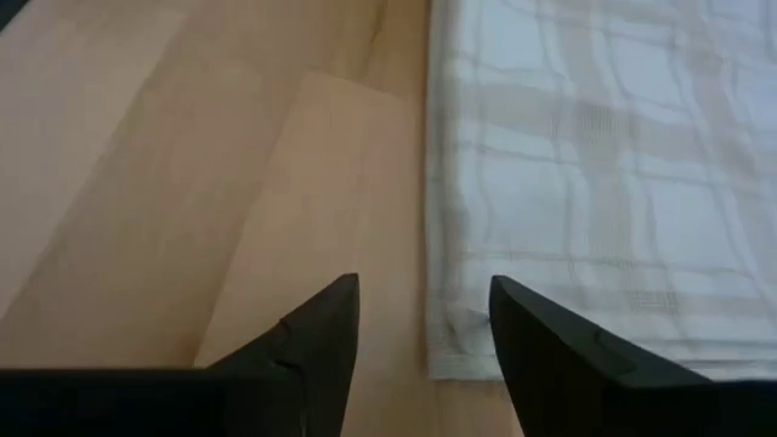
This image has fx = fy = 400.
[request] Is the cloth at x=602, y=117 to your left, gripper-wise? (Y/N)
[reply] N.
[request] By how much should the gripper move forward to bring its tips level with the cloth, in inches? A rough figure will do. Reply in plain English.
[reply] About 3 inches along the axis.
